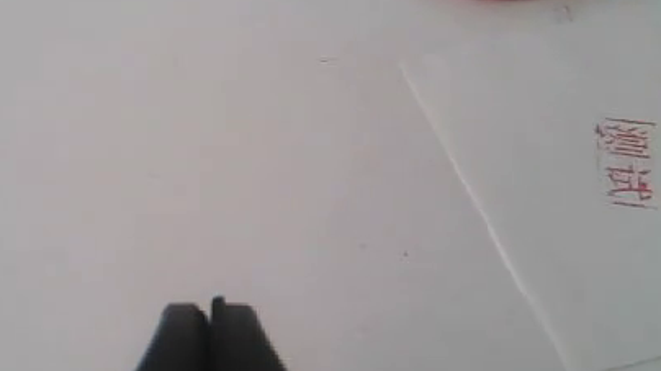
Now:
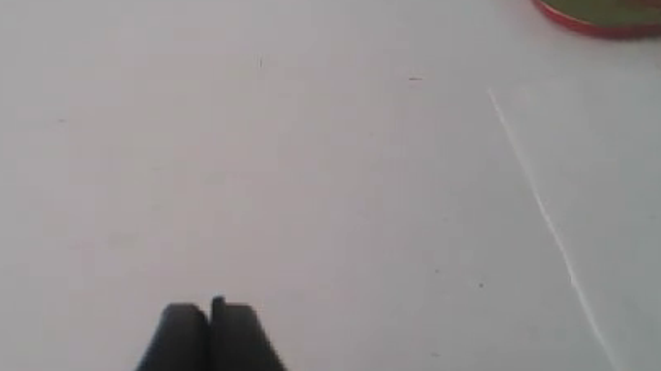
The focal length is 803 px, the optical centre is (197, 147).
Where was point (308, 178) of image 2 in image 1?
[230, 172]
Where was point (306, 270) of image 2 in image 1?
[235, 264]
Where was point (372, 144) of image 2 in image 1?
[290, 130]
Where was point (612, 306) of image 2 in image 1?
[533, 260]
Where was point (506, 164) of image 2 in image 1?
[421, 134]
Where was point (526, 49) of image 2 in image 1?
[431, 19]
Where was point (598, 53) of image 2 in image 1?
[500, 14]
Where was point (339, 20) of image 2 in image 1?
[249, 10]
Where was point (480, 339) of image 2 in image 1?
[409, 309]
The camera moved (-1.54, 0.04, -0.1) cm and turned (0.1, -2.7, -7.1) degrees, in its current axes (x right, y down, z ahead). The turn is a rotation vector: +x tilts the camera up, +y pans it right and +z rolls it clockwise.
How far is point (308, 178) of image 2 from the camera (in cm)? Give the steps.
Same point in image 1: (230, 172)
Lens distortion: small
With the camera's turn undone = (230, 172) rotated by (-0.1, 2.7, 7.1) degrees = (264, 180)
Disparity in x = 264 - 308 = -44 px
Pixels from centre = 264 - 197 = 67 px
Depth = (focal length * move right - pixels from centre * move ahead) / disparity = (803 * (-1.54) - 67 * (-0.1)) / (-44) = (-1236.62 - (-6.7)) / (-44) = -1229.92 / (-44) = 28.0 cm
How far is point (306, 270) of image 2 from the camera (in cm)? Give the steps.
Same point in image 1: (235, 264)
Lens distortion: small
With the camera's turn undone = (235, 264) rotated by (-0.1, 2.7, 7.1) degrees = (258, 272)
Disparity in x = 258 - 306 = -48 px
Pixels from centre = 258 - 197 = 61 px
Depth = (focal length * move right - pixels from centre * move ahead) / disparity = (803 * (-1.54) - 61 * (-0.1)) / (-48) = (-1236.62 - (-6.1)) / (-48) = -1230.52 / (-48) = 25.6 cm
